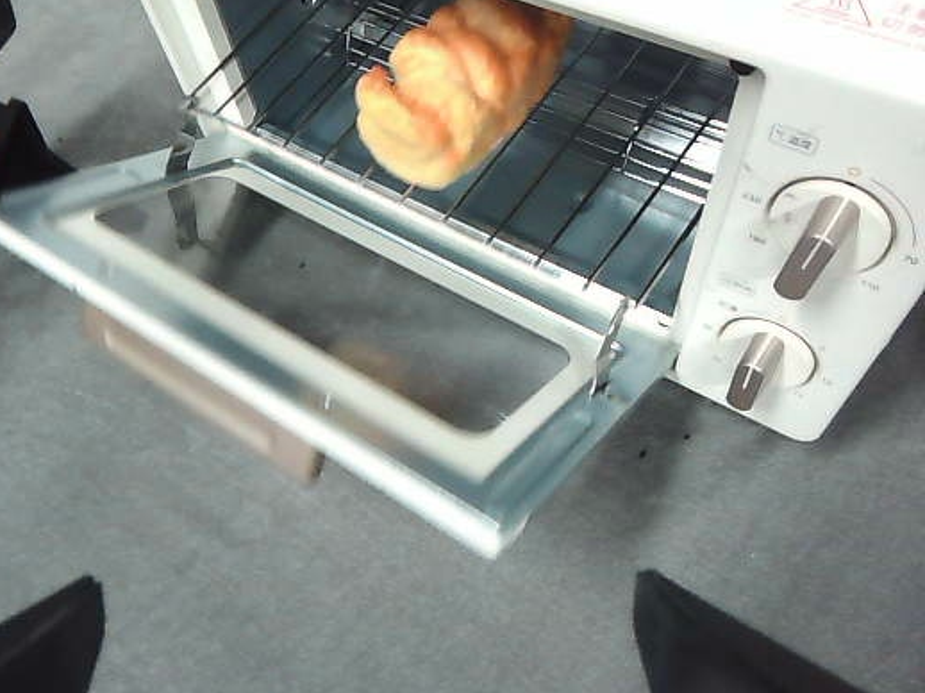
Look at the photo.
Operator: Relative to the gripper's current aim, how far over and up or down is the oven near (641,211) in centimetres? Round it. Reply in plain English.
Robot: The gripper is lined up with the oven near (641,211) once it moves 14 cm right and 1 cm up.
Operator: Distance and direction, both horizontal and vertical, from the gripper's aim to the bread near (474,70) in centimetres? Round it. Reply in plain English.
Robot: The lateral and vertical move bringing the gripper in line with the bread near (474,70) is 4 cm right and 8 cm up.
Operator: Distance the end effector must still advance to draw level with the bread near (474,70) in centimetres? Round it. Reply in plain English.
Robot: In the gripper's forward direction, the gap from the tips to the bread near (474,70) measures 25 cm.
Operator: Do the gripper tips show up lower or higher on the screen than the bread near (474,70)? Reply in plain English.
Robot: The gripper tips are lower in the photo.
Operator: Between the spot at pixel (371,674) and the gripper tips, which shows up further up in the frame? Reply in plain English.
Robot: The gripper tips are further up in the frame.
